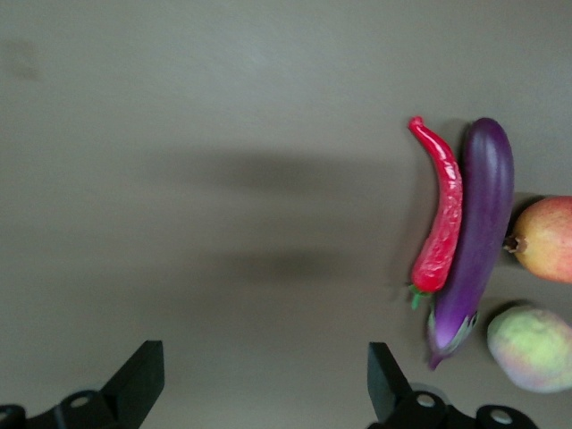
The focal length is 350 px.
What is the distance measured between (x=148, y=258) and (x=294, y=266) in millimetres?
137

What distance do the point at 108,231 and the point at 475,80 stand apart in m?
0.349

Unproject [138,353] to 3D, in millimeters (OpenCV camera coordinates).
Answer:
(-59, 53, 136)

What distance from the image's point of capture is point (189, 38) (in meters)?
0.272

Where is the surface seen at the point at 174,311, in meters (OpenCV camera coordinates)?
(-0.112, 0.091, 0.338)

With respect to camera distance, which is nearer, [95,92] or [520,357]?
[95,92]

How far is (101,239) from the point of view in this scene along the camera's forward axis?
1.032 feet

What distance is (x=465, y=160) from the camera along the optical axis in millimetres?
299

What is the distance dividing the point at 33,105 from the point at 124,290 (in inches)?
6.95

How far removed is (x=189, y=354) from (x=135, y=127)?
22.6cm

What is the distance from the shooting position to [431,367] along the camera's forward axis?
14.21 inches

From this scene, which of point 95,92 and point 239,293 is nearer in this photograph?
point 95,92

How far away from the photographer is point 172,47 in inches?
10.78

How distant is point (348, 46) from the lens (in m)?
0.280

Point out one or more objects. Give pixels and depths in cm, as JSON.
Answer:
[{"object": "red apple-like fruit", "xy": [546, 239], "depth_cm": 28.8}, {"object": "red chili pepper", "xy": [440, 219], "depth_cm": 30.8}, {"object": "purple eggplant", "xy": [474, 241], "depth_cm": 30.1}, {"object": "pale peach", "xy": [534, 348], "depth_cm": 30.5}]

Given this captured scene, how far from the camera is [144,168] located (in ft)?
0.981

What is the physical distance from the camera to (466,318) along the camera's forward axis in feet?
1.057
